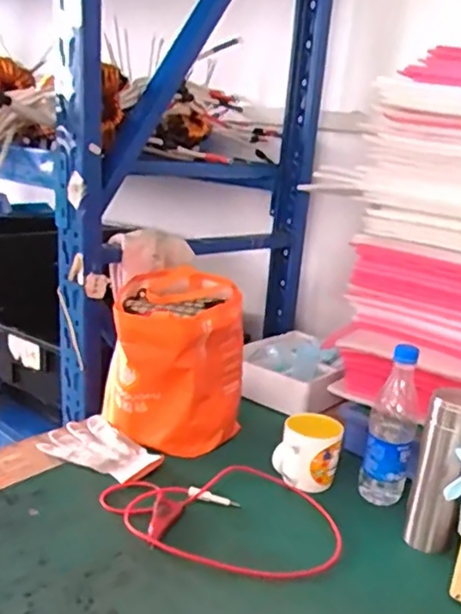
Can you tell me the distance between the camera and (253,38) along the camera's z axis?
1.40 meters

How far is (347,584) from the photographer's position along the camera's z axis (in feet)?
2.14

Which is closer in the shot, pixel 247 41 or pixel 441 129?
pixel 441 129

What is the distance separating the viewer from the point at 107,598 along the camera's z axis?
61.4 cm

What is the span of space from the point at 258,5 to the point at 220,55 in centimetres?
13.5

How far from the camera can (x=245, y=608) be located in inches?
24.10

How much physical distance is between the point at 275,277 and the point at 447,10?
2.107 feet

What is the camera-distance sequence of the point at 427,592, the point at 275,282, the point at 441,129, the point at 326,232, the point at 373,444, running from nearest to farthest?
the point at 427,592
the point at 373,444
the point at 441,129
the point at 326,232
the point at 275,282

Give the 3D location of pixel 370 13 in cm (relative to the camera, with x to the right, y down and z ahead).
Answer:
(28.2, -58.4, 126.1)

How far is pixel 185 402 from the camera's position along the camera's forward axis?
2.899 feet

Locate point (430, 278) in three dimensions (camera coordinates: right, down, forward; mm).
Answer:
(320, -44, 959)

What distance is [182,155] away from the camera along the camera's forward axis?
1.22 metres

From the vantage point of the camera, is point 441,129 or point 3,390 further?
point 3,390

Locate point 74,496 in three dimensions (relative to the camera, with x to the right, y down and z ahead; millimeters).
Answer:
(-204, 248, 773)

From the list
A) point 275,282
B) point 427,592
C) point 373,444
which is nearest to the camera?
point 427,592

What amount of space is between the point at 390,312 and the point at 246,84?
753 mm

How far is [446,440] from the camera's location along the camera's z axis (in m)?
0.69

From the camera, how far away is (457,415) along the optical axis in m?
0.68

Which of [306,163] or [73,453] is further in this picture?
[306,163]

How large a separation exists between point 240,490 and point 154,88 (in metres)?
0.65

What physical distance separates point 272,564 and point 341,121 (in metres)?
0.95

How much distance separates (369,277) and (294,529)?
1.466 ft

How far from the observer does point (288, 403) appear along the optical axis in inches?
41.53
